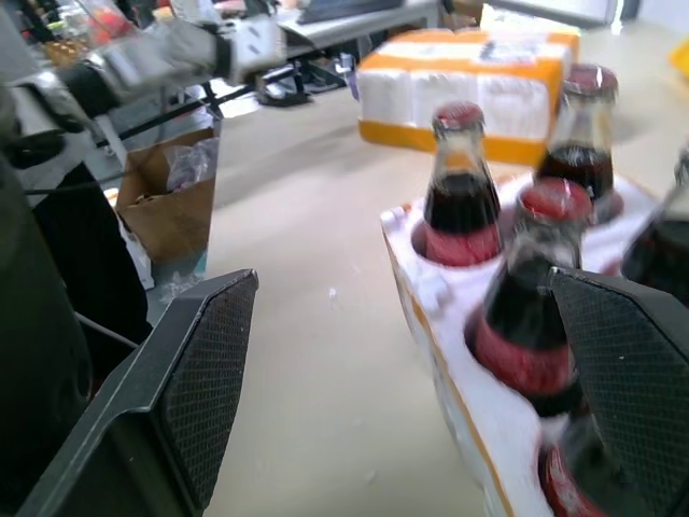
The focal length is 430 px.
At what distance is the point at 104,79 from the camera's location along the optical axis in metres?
0.438

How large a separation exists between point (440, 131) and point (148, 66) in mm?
366

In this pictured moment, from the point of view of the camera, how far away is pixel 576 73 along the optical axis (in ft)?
0.837

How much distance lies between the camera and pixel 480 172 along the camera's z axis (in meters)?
0.244

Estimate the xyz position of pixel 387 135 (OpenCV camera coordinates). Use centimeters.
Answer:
(6.6, -16.9, 57.8)

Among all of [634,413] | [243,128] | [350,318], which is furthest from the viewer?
[243,128]

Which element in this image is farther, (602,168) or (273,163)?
(273,163)

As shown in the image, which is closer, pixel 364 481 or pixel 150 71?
pixel 364 481

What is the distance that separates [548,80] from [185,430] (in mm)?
500

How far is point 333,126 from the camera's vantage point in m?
0.670

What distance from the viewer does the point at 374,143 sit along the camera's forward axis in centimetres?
61.1

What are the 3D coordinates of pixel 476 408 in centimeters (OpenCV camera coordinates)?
(6.4, 6.9, 19.6)

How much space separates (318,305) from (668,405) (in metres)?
0.339

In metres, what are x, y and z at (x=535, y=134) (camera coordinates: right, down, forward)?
(0.225, -0.143, 0.481)

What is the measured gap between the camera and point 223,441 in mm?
76

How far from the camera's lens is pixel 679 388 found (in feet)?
0.207

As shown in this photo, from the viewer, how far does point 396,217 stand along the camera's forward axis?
311mm

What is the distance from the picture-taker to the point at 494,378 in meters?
0.203

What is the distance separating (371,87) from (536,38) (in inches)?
8.28

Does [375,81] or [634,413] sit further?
[375,81]

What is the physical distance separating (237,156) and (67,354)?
40.0cm

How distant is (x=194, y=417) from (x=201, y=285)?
2.9 centimetres

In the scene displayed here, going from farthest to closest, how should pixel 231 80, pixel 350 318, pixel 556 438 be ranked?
pixel 231 80
pixel 350 318
pixel 556 438
